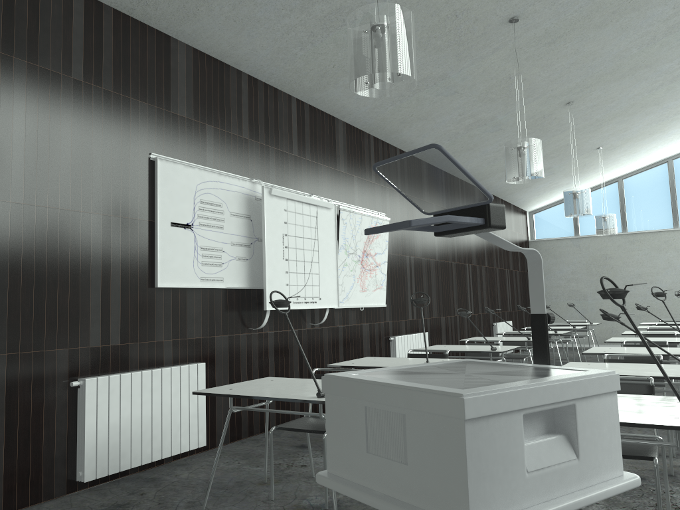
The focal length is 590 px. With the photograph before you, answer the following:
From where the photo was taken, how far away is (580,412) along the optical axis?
1.39m

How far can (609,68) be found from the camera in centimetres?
756

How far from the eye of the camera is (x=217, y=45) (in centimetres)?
495

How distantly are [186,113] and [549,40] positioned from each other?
410 centimetres

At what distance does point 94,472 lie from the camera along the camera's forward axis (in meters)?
3.69

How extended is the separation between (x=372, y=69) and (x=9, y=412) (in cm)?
276

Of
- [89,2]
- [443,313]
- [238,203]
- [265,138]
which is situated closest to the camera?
[89,2]

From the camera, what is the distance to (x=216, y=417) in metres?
4.74

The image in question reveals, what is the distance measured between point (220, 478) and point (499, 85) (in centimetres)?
553

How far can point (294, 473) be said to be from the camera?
13.0 ft

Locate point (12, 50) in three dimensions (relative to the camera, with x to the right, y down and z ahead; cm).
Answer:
(-197, -123, 354)

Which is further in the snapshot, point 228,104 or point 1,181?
point 228,104

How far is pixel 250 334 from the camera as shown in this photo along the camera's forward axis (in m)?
5.15

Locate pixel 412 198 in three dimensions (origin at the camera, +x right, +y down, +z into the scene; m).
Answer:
(0.20, -0.16, 1.63)

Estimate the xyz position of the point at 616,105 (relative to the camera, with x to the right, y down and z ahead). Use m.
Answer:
(4.20, -2.27, 8.95)

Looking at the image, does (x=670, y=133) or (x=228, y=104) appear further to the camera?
(x=670, y=133)

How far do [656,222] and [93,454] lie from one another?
12.8 meters

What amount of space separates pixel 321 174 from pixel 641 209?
9.74 m

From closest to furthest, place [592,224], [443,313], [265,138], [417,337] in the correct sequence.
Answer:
1. [265,138]
2. [417,337]
3. [443,313]
4. [592,224]

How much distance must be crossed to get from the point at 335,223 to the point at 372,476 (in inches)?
187

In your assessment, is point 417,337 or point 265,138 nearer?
point 265,138

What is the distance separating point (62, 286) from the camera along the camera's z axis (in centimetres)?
366

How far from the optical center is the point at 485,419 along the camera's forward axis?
1204 mm
